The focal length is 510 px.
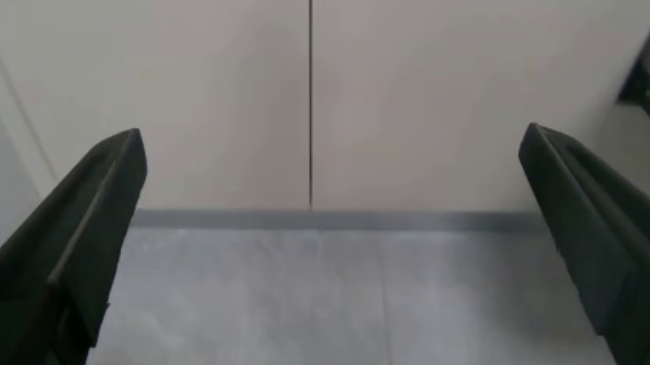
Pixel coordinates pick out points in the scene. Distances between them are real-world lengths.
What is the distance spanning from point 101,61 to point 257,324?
481 millimetres

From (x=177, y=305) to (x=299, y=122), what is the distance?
391 mm

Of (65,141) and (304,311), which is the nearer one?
(65,141)

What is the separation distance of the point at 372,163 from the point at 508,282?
35.0cm

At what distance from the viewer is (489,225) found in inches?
38.64

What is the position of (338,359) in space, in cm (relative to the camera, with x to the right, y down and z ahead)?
(1.9, 28.0, 81.0)

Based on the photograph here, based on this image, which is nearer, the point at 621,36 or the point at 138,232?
the point at 621,36

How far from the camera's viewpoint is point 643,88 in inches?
26.41

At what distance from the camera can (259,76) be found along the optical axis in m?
0.65

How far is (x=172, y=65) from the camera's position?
0.63 m

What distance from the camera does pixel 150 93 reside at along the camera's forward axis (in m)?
0.66

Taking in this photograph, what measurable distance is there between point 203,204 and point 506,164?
489 mm

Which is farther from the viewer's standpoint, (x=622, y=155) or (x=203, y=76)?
(x=622, y=155)

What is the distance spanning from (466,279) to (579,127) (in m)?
0.33

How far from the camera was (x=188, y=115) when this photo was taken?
2.278 ft

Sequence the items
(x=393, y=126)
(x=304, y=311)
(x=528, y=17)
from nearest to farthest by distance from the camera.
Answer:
1. (x=528, y=17)
2. (x=393, y=126)
3. (x=304, y=311)

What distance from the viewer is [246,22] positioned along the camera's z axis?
0.60 m

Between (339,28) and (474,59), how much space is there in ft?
0.59

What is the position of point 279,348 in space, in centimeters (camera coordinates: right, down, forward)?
(-7.5, 26.7, 81.6)

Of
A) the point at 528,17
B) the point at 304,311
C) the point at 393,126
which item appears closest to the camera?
the point at 528,17

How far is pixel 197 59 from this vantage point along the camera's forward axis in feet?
2.06

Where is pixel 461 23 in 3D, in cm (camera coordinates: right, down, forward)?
(16.4, -19.2, 61.0)

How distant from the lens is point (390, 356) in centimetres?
81.7
